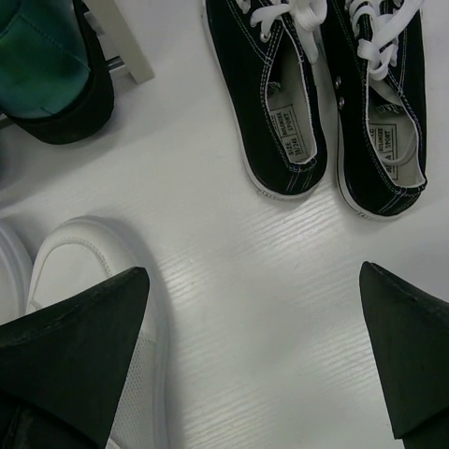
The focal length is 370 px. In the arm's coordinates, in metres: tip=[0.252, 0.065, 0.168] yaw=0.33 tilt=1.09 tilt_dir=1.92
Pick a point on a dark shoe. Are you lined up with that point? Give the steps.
Dark shoe: at (374, 60)
Spot straight below the gripper: (267, 290)
Error right in the picture ~ 0.072 m
Error up in the picture ~ 0.135 m
Picture right, in the arm's axes = (cos(yaw), sin(yaw)) = (cos(0.33), sin(0.33)) = (0.946, 0.324)
Picture up, in the arm's axes = (-sin(yaw), cos(yaw)) = (-0.324, 0.946)
Move = error right * picture right + error up * picture up = 0.072 * (0.946, 0.324) + 0.135 * (-0.324, 0.946) = (0.024, 0.151) m
Target = tip + move = (0.252, 0.065) + (0.024, 0.151) = (0.276, 0.216) m
Distance to move = sqrt(0.024**2 + 0.151**2) = 0.153 m
Lined up (within 0.02 m)? 0.153 >= 0.02, so no
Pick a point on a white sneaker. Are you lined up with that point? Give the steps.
White sneaker: at (83, 253)
Spot straight below the gripper: (267, 290)
Error right in the picture ~ -0.125 m
Error up in the picture ~ 0.024 m
Picture right, in the arm's axes = (cos(yaw), sin(yaw)) = (cos(0.33), sin(0.33)) = (0.946, 0.324)
Picture up, in the arm's axes = (-sin(yaw), cos(yaw)) = (-0.324, 0.946)
Move = error right * picture right + error up * picture up = -0.125 * (0.946, 0.324) + 0.024 * (-0.324, 0.946) = (-0.126, -0.018) m
Target = tip + move = (0.252, 0.065) + (-0.126, -0.018) = (0.126, 0.047) m
Distance to move = sqrt((-0.126)**2 + (-0.018)**2) = 0.127 m
Lined up (within 0.02 m)? 0.127 >= 0.02, so no
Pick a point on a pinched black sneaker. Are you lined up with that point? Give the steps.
Pinched black sneaker: at (265, 49)
Spot straight below the gripper: (267, 290)
Error right in the picture ~ 0.003 m
Error up in the picture ~ 0.155 m
Picture right, in the arm's axes = (cos(yaw), sin(yaw)) = (cos(0.33), sin(0.33)) = (0.946, 0.324)
Picture up, in the arm's axes = (-sin(yaw), cos(yaw)) = (-0.324, 0.946)
Move = error right * picture right + error up * picture up = 0.003 * (0.946, 0.324) + 0.155 * (-0.324, 0.946) = (-0.047, 0.148) m
Target = tip + move = (0.252, 0.065) + (-0.047, 0.148) = (0.205, 0.213) m
Distance to move = sqrt((-0.047)**2 + 0.148**2) = 0.155 m
Lined up (within 0.02 m)? 0.155 >= 0.02, so no
